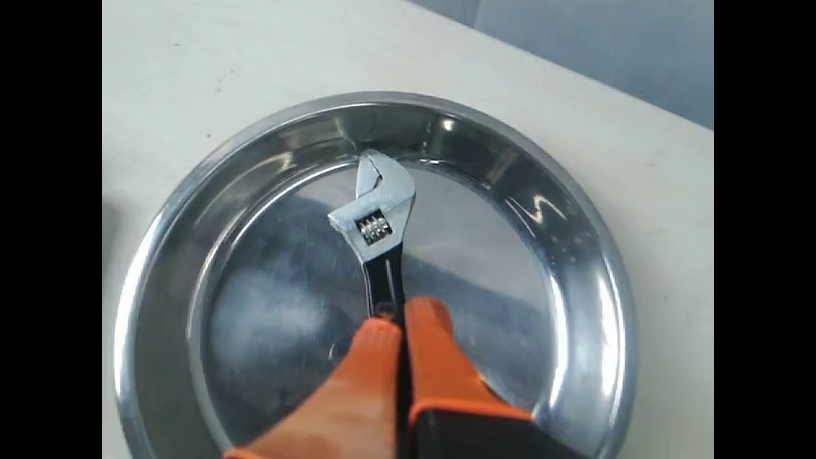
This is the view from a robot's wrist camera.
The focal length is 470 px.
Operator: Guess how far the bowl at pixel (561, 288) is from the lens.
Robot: 24.6 centimetres.
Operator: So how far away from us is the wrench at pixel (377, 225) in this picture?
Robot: 25.1 centimetres.
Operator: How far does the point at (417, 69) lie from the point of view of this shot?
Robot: 29.3 centimetres.
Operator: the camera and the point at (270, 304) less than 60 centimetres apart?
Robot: Yes.
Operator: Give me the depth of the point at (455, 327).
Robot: 25.4 centimetres.
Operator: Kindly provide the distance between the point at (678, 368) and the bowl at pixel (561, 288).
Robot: 7.8 centimetres.
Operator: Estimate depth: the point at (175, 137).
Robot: 27.4 centimetres.
